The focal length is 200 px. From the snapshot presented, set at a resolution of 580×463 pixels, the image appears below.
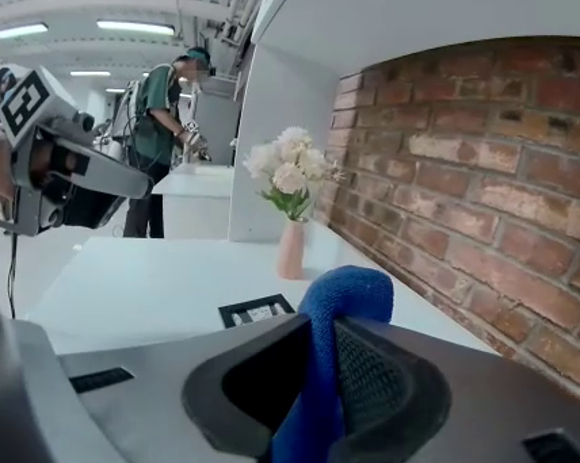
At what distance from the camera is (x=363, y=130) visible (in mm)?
496

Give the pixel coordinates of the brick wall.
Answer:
(523, 202)

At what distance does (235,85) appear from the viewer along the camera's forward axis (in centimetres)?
257.4

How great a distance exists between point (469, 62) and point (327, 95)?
353mm

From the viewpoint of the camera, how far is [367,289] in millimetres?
114

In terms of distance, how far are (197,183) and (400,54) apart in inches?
48.13

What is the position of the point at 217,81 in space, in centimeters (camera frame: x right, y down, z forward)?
(-109.7, -209.9, 250.6)

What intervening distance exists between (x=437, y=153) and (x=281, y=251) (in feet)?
1.205

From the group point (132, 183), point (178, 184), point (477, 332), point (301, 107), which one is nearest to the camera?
point (132, 183)

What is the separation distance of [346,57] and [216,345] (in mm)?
548

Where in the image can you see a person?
(163, 145)

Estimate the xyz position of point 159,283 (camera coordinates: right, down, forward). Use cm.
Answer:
(-23.7, 9.5, 34.7)

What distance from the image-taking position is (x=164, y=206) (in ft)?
3.244

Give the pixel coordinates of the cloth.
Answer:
(328,377)

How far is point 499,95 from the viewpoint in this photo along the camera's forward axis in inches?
7.44

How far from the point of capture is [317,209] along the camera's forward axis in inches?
28.51

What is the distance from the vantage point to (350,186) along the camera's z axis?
556 mm

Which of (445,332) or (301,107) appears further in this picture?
(301,107)

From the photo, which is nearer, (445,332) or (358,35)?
(445,332)

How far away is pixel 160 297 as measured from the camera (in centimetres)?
31.8
